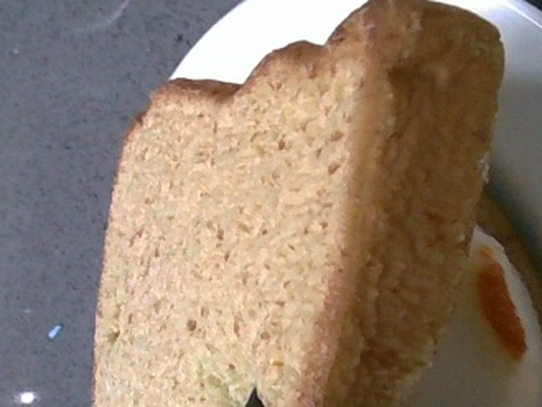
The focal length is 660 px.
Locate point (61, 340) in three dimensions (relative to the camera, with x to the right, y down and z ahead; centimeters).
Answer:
(-12.0, 7.8, 36.3)

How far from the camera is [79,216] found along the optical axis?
349 millimetres

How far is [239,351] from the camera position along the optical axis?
0.320ft

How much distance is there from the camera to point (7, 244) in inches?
17.25

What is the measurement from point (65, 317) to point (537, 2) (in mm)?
292

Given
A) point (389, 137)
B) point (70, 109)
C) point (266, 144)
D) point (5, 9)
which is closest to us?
point (389, 137)

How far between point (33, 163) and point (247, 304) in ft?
1.11

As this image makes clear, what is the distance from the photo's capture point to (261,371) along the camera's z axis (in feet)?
0.29

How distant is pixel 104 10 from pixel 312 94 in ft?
0.88

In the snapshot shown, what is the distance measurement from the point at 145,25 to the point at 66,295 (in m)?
0.16

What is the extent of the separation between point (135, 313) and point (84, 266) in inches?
8.27

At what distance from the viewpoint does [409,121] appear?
0.08 meters

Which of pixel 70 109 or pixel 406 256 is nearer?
pixel 406 256

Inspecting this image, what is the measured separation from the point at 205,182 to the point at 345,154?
0.05 meters

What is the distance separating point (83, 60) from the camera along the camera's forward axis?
34.8 centimetres

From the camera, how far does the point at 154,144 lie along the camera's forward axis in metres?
0.15

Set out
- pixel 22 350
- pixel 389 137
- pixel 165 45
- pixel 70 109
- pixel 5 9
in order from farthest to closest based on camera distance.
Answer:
pixel 5 9 > pixel 22 350 > pixel 70 109 > pixel 165 45 > pixel 389 137

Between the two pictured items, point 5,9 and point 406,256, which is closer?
point 406,256

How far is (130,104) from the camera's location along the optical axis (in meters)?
0.31

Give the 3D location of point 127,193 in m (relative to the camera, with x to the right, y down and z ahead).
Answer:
(-0.036, -0.002, 0.161)

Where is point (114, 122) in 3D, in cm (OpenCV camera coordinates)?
(-7.7, -3.9, 32.0)

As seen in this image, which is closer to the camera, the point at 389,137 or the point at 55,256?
the point at 389,137

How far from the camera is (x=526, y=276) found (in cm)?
13.1
